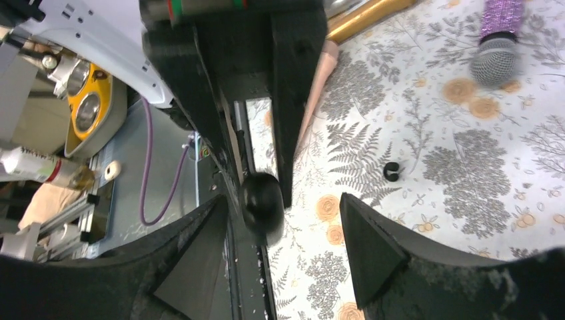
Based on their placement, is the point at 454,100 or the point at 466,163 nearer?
the point at 466,163

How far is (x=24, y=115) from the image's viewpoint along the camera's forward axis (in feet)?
7.762

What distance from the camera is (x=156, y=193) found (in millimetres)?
652

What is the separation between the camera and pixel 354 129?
44.5 cm

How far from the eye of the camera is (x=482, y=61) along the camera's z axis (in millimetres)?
335

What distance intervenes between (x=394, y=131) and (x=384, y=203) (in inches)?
4.14

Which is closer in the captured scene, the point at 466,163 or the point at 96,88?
the point at 466,163

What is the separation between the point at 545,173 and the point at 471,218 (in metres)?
0.087

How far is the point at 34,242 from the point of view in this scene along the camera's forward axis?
2.761 feet

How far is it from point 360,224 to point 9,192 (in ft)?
10.146

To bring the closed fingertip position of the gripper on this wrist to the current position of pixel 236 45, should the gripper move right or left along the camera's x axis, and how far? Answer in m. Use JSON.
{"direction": "left", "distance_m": 0.022}

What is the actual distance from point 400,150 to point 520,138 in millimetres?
131

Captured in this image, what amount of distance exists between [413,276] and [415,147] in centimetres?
35.9

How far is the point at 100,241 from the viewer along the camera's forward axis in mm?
703

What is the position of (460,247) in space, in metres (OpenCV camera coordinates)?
(0.197, 0.094, 0.320)

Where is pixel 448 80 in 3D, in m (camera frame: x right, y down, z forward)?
(0.226, -0.114, 0.394)

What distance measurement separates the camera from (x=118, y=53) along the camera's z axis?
15.48 inches

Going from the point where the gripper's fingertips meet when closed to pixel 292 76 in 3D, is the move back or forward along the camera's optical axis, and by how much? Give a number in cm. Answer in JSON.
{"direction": "back", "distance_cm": 1.8}

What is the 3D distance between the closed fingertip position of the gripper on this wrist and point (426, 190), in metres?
0.276

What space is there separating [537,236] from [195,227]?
34.9cm

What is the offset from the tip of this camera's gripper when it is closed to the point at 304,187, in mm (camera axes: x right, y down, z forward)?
(31, 20, 306)

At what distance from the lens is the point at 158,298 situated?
0.222 ft

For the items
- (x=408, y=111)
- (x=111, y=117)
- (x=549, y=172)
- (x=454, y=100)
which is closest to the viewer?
(x=549, y=172)

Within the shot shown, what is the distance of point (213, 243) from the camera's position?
11.7cm

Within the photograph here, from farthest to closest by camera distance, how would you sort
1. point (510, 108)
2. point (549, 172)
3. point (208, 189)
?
point (208, 189), point (510, 108), point (549, 172)

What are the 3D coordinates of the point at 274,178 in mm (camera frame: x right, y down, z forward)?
(-6, 9, 165)

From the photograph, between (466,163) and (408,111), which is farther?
(408,111)
